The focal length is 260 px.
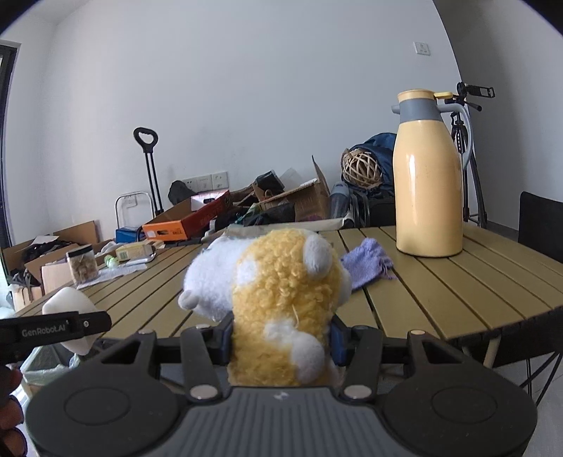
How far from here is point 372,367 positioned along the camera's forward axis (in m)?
0.066

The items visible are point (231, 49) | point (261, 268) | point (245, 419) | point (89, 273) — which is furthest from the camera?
point (231, 49)

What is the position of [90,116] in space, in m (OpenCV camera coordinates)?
(-1.288, -0.918, 1.217)

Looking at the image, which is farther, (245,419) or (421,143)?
(421,143)

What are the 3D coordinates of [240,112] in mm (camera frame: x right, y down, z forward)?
(-215, -717, 1187)

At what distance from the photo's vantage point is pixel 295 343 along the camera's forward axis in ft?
0.322

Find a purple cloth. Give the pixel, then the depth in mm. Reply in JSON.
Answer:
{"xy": [365, 262], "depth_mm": 395}

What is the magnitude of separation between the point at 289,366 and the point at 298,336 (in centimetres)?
1.3

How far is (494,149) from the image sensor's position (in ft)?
5.802

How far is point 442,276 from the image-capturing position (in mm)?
340

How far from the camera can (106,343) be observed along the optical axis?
27.3 centimetres

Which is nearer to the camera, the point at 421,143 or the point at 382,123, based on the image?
the point at 421,143

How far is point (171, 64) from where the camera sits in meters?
1.114

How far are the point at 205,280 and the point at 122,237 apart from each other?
140.8cm

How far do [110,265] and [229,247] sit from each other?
0.677 metres

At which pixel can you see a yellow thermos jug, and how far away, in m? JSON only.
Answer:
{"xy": [428, 175], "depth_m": 0.384}

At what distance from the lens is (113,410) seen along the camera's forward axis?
0.135ft

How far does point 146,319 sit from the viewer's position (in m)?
0.332

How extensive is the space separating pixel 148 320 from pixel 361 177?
101.2cm
